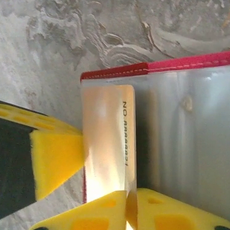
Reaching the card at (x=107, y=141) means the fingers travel 1.1 centimetres left, 1.2 centimetres up and 2.4 centimetres forward.
